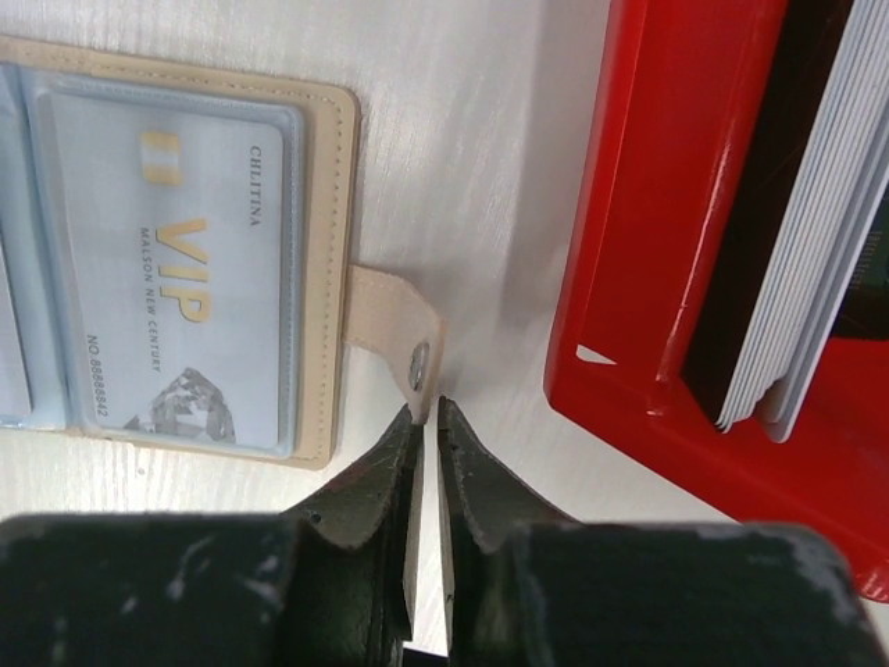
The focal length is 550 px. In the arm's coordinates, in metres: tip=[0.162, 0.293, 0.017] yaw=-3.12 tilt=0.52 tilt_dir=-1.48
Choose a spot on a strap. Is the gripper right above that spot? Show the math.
Strap: at (393, 323)
Going straight down, the gripper lands at: (431, 403)
Offset right in the picture: about -0.010 m
Offset up in the picture: about 0.025 m
Picture right, in the arm's axes = (cos(yaw), sin(yaw)) = (cos(-3.12), sin(-3.12)) = (-1.000, -0.022)
Picture up, in the arm's axes = (-sin(yaw), cos(yaw)) = (0.022, -1.000)
Move = offset right * picture right + offset up * picture up = -0.010 * (-1.000, -0.022) + 0.025 * (0.022, -1.000) = (0.011, -0.025) m
Goal = tip + move = (0.162, 0.293) + (0.011, -0.025) = (0.173, 0.268) m
Distance to move = sqrt(0.011^2 + (-0.025)^2) = 0.027 m
Lined up (within 0.02 m)? 0.027 >= 0.02, so no
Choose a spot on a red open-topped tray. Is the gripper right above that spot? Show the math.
Red open-topped tray: at (686, 63)
Going straight down, the gripper lands at: (431, 403)
Offset right in the picture: about 0.043 m
Offset up in the picture: about 0.083 m
Picture right, in the arm's axes = (cos(yaw), sin(yaw)) = (cos(-3.12), sin(-3.12)) = (-1.000, -0.022)
Picture up, in the arm's axes = (-sin(yaw), cos(yaw)) = (0.022, -1.000)
Move = offset right * picture right + offset up * picture up = 0.043 * (-1.000, -0.022) + 0.083 * (0.022, -1.000) = (-0.041, -0.084) m
Goal = tip + move = (0.162, 0.293) + (-0.041, -0.084) = (0.121, 0.209) m
Distance to move = sqrt((-0.041)^2 + (-0.084)^2) = 0.093 m
Lined up (within 0.02 m)? 0.093 >= 0.02, so no
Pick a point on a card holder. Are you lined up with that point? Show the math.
Card holder: at (177, 198)
Going straight down, the gripper lands at: (431, 403)
Offset right in the picture: about -0.061 m
Offset up in the picture: about 0.057 m
Picture right, in the arm's axes = (cos(yaw), sin(yaw)) = (cos(-3.12), sin(-3.12)) = (-1.000, -0.022)
Picture up, in the arm's axes = (-sin(yaw), cos(yaw)) = (0.022, -1.000)
Move = offset right * picture right + offset up * picture up = -0.061 * (-1.000, -0.022) + 0.057 * (0.022, -1.000) = (0.062, -0.056) m
Goal = tip + move = (0.162, 0.293) + (0.062, -0.056) = (0.224, 0.237) m
Distance to move = sqrt(0.062^2 + (-0.056)^2) = 0.084 m
Lined up (within 0.02 m)? 0.084 >= 0.02, so no
